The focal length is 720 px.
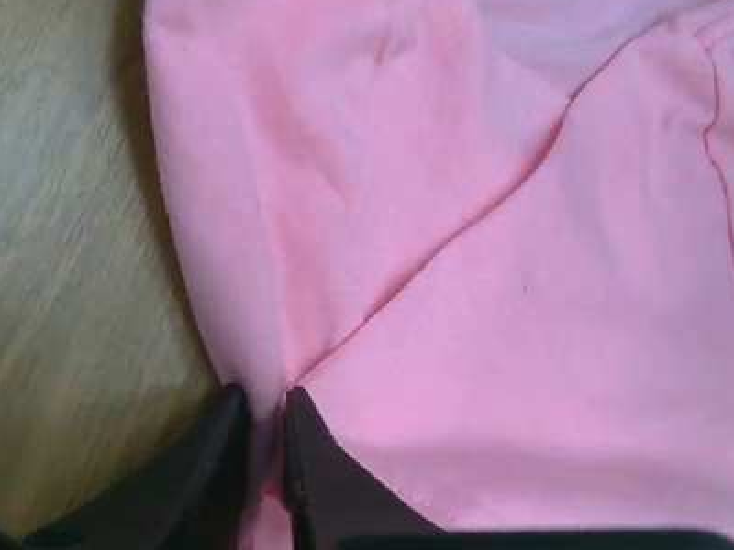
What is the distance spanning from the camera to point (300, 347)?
153 millimetres

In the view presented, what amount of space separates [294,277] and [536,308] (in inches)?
2.70

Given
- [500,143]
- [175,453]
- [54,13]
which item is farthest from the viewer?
[500,143]

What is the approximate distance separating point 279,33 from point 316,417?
0.081 meters

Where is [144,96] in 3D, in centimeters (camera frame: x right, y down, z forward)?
(-4.4, -3.6, 14.0)

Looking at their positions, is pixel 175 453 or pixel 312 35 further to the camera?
pixel 312 35

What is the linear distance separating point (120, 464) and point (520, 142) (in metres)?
0.127

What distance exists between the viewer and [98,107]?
0.135 metres

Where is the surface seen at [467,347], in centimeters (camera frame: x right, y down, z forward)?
(2.4, 1.7, 17.5)

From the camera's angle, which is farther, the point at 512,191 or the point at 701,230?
the point at 701,230

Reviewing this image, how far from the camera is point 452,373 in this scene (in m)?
0.172

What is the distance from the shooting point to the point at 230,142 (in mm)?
145

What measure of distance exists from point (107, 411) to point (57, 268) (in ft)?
0.094

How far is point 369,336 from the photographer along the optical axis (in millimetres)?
160

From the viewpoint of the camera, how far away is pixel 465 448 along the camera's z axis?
0.173 metres

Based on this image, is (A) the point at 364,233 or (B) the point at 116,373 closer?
(B) the point at 116,373

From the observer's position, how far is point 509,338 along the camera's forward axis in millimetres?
182

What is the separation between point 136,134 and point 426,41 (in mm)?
76

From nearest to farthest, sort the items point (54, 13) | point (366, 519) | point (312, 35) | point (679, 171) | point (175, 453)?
point (366, 519), point (175, 453), point (54, 13), point (312, 35), point (679, 171)

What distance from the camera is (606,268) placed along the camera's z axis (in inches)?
8.11

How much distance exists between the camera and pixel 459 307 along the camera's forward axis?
0.570 ft

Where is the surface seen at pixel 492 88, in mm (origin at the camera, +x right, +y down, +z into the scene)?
(31, -47, 188)
